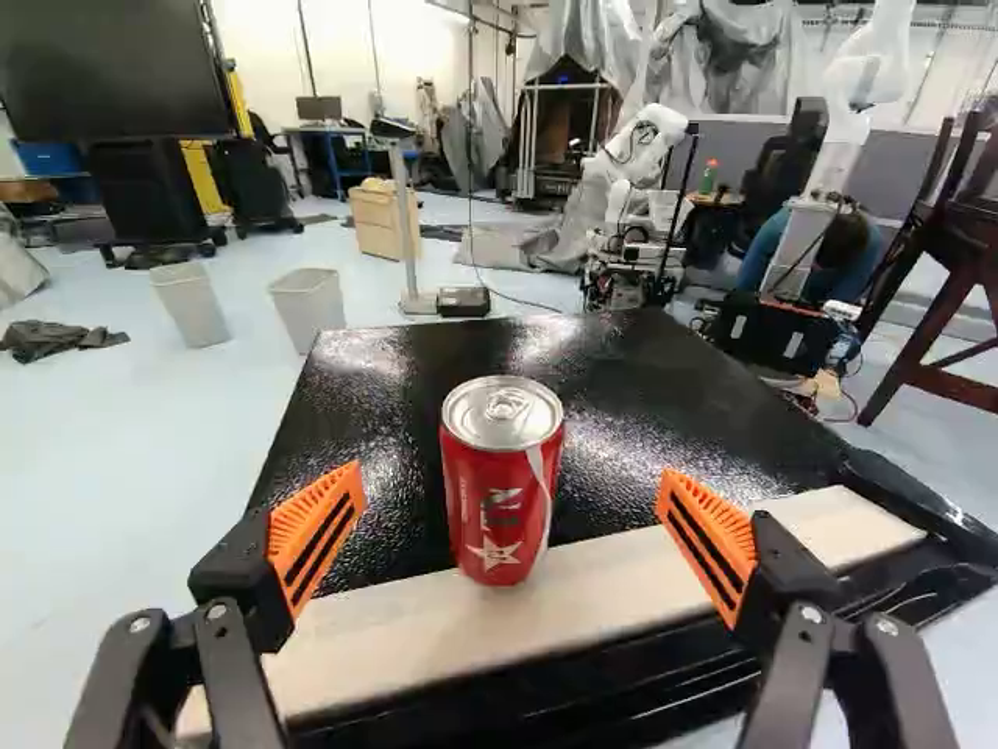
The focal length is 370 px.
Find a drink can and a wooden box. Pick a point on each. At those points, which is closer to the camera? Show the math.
Drink can: pixel (482, 507), depth: about 17.5 cm
Wooden box: pixel (379, 217), depth: about 324.2 cm
Compare the depths: 17.5 < 324.2
Answer: drink can
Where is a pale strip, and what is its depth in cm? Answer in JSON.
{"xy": [389, 631], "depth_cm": 19.4}
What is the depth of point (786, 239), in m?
1.30
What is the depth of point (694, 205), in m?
2.40
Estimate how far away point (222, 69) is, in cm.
261.0
